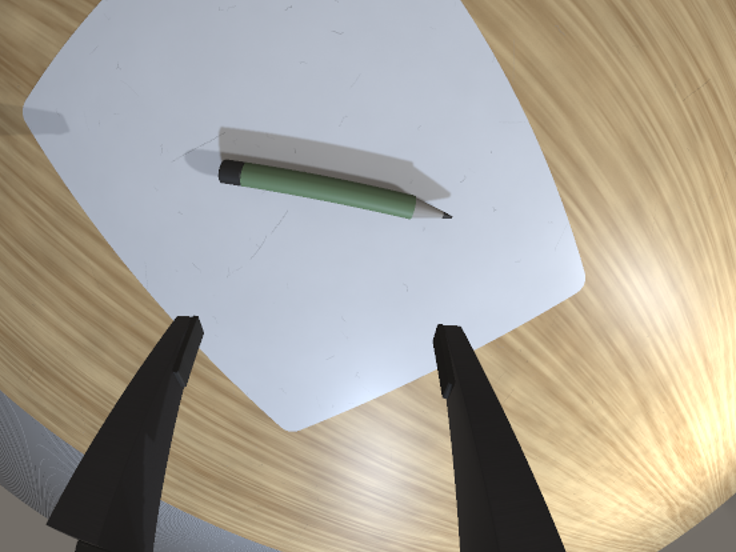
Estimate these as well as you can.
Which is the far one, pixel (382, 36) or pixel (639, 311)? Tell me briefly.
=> pixel (639, 311)
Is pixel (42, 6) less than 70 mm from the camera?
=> No
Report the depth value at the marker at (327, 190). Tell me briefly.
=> 207 mm, roughly.
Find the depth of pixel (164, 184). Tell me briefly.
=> 214 mm.
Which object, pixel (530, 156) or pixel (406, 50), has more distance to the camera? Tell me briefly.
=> Probably pixel (530, 156).
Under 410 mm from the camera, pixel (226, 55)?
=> Yes
